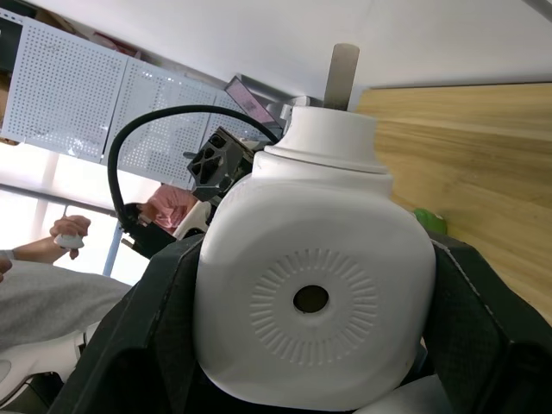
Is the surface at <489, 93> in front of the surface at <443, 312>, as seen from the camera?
No.
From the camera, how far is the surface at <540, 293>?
About 10.6 inches.
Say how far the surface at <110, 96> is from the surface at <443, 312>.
About 51.5 inches.
